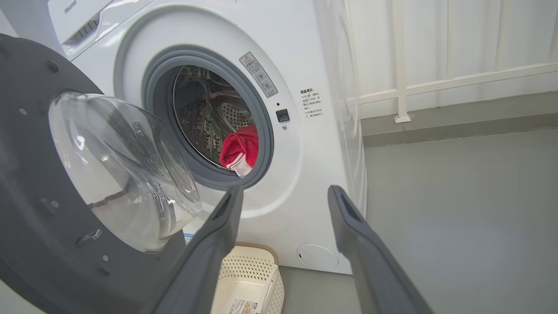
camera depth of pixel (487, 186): 64.1 cm.
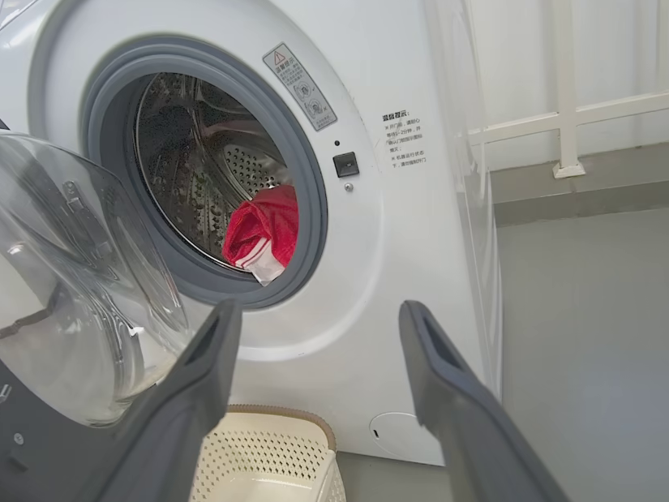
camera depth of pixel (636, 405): 54.9 cm.
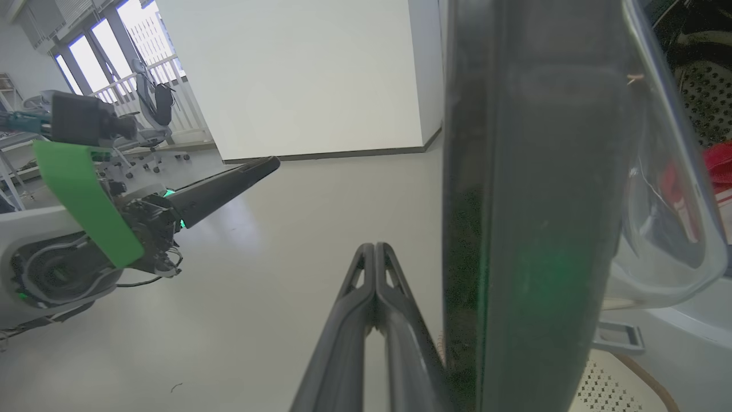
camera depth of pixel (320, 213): 120.2 cm.
